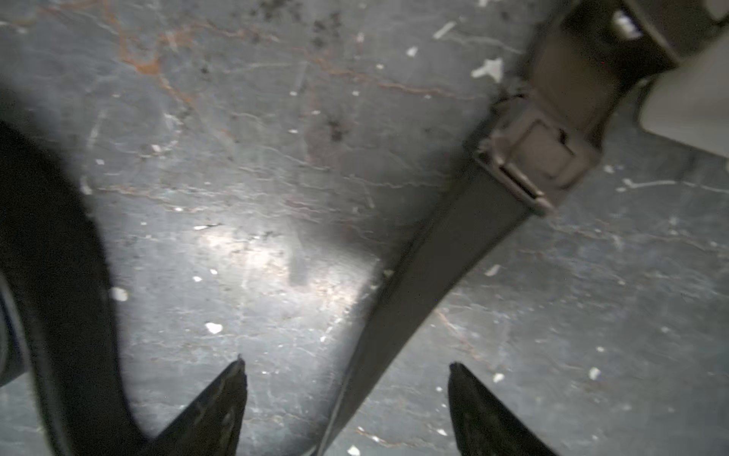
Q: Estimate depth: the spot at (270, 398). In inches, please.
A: 6
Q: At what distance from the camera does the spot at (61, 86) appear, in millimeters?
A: 103
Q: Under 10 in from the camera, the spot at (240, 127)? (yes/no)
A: yes
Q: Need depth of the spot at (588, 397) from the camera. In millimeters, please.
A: 143
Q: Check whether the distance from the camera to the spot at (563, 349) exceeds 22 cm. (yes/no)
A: no
